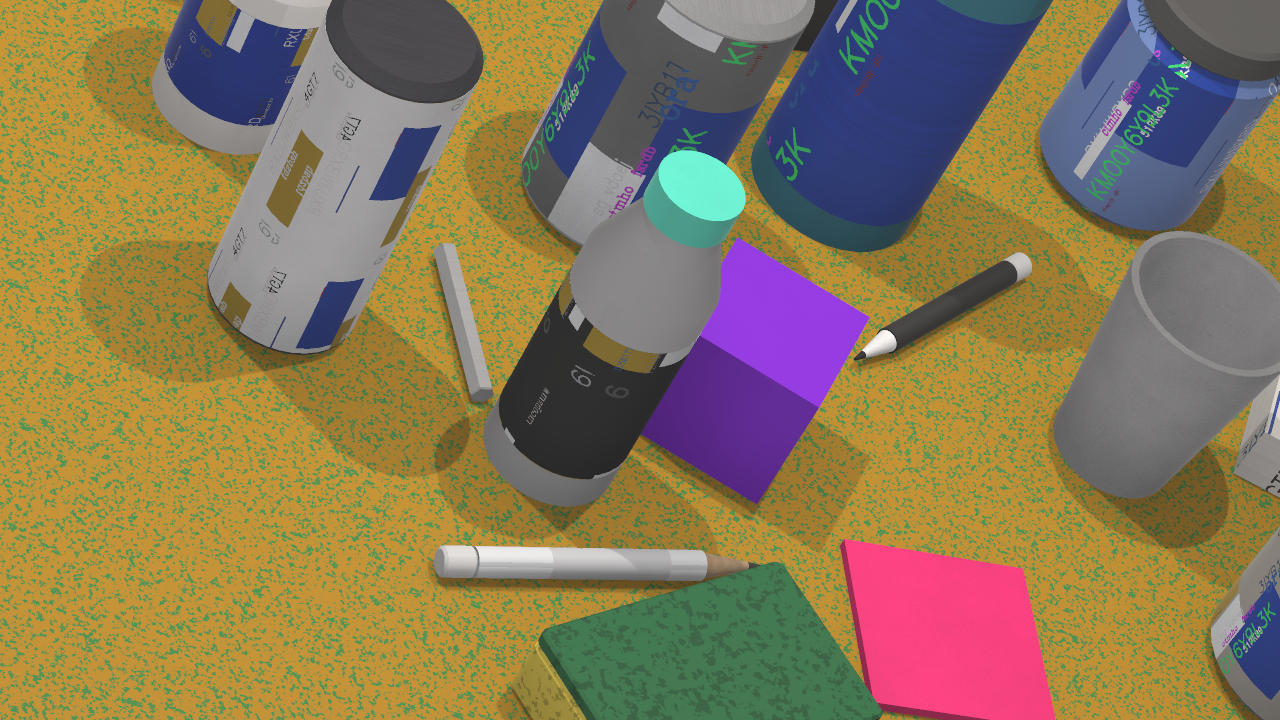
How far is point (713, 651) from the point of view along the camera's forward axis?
1296 mm

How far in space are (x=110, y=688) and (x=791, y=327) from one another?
281mm

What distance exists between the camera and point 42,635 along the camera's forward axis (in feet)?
4.06

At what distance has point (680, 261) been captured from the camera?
50.41 inches

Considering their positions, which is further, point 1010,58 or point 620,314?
point 1010,58

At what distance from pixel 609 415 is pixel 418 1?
0.15 m

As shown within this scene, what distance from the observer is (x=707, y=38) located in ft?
4.47

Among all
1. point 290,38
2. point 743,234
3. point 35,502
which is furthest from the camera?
point 743,234

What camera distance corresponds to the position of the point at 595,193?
1.42m

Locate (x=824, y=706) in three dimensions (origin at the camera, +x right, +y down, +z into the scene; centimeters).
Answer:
(6.0, 11.2, 129.9)

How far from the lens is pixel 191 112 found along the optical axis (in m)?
1.39

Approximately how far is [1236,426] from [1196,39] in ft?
0.48

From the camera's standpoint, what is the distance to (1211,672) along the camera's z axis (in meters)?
1.42

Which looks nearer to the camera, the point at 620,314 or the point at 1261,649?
the point at 620,314

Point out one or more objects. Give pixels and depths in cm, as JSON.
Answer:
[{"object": "pen", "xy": [582, 563], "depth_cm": 132.9}]

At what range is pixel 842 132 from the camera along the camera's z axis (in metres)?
1.46

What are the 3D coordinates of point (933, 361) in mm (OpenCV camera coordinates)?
(108, 1, 1474)

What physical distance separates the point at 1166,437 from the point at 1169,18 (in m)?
0.17
